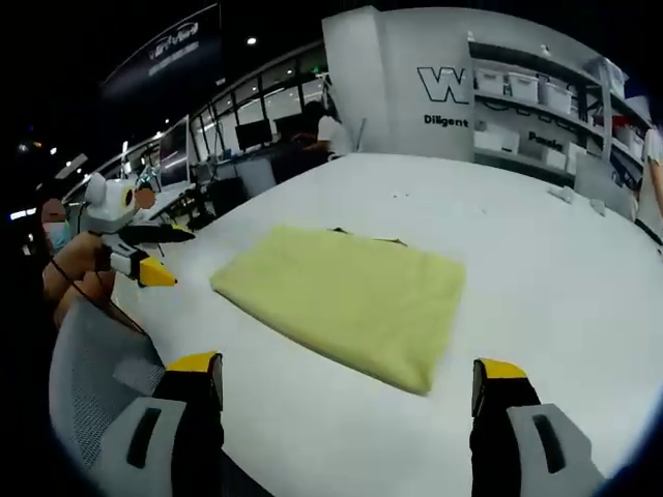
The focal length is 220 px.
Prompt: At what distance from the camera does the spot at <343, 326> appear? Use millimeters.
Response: Roughly 246 millimeters from the viewpoint.

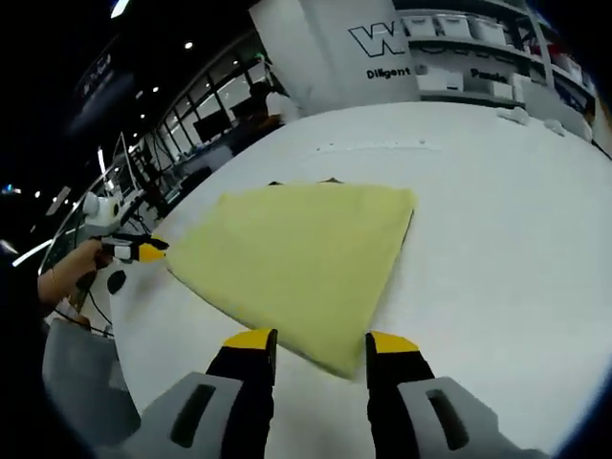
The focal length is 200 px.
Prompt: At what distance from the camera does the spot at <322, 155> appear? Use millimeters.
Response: Roughly 405 millimeters from the viewpoint.

